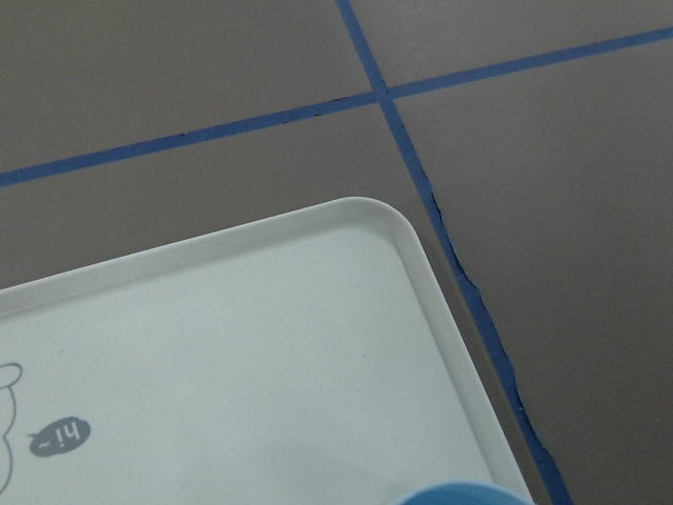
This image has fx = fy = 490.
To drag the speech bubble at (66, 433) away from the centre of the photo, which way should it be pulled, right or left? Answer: left
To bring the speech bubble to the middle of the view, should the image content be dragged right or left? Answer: right
